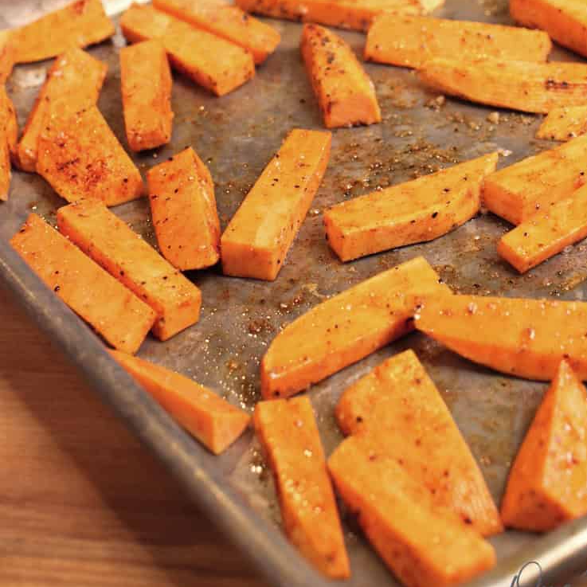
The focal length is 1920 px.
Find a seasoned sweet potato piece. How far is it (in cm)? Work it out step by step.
Location: (303, 482)
Edge pixels: (276, 400), (334, 577)
Span in the image = sqrt((334 - 276)**2 + (577 - 400)**2) = 186 px
Actual span ~ 6.3 cm
Distance from the camera = focal length * actual span / span in the image = 1920 * 6.3 / 186 = 65.0 cm
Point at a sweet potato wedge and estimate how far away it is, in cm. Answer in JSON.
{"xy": [532, 334], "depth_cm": 69.2}
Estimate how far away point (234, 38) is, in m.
0.874
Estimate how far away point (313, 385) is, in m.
0.698
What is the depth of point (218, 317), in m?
0.731
